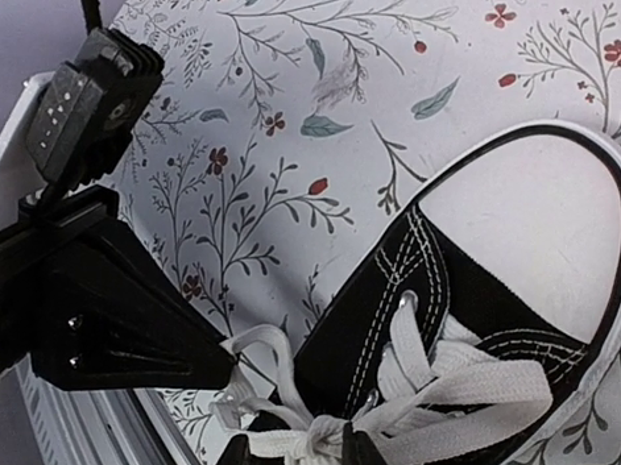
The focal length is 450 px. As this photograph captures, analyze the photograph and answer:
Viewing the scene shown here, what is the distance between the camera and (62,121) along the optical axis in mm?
123

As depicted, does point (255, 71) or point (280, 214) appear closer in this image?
point (280, 214)

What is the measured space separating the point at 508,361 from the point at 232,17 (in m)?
0.300

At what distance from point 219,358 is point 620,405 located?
5.63 inches

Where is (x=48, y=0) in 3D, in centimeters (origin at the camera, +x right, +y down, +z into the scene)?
(-34.4, -30.6, 46.8)

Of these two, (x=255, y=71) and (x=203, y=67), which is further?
(x=203, y=67)

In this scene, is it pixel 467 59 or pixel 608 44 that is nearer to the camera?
pixel 608 44

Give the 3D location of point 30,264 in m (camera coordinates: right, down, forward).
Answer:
(-0.097, 0.012, 0.135)

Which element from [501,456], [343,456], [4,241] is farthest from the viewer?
[4,241]

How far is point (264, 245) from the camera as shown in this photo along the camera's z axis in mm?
226

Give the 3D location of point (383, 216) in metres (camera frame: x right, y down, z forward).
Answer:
(0.031, -0.007, 0.190)

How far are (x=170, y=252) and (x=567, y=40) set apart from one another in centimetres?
24.5

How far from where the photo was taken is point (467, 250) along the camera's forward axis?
12.2cm

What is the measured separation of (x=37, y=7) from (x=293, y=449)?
61.2 cm

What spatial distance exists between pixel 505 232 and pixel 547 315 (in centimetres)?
2.6

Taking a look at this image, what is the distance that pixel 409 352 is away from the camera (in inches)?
4.81

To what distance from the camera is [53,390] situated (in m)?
0.326

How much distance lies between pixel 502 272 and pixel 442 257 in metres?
0.020

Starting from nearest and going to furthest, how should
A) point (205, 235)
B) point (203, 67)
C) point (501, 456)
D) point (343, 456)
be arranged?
point (343, 456) < point (501, 456) < point (205, 235) < point (203, 67)

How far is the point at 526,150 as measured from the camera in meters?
0.119

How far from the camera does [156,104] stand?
0.336 meters

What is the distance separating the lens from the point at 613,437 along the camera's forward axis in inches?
4.49

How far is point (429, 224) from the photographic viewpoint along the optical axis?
0.448 feet
